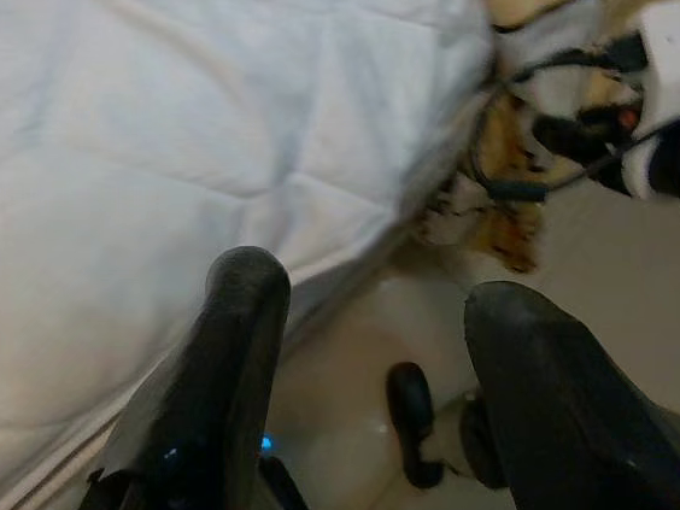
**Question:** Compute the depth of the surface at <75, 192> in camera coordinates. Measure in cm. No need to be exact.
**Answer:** 19 centimeters

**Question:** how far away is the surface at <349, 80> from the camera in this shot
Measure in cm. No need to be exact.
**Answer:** 26 centimeters

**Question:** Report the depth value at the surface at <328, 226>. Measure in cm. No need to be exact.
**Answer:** 26 centimeters

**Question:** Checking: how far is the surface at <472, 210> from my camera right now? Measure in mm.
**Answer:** 558 millimeters

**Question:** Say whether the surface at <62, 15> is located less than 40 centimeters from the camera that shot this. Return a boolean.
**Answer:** true

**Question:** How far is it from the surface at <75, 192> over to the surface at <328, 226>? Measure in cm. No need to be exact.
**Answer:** 12 centimeters

